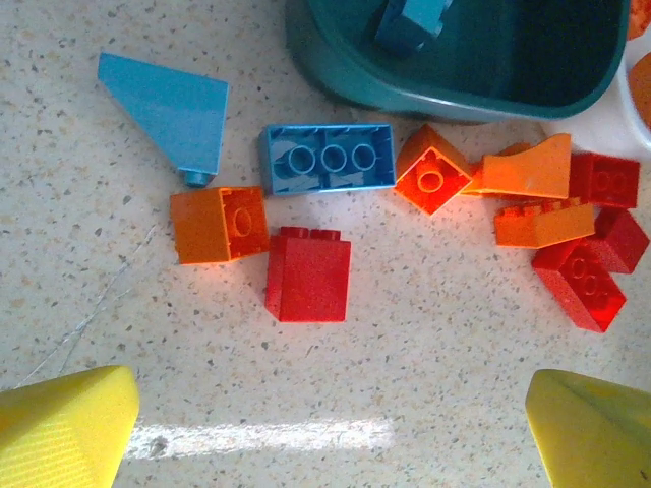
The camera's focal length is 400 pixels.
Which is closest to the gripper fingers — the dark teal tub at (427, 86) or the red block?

red block

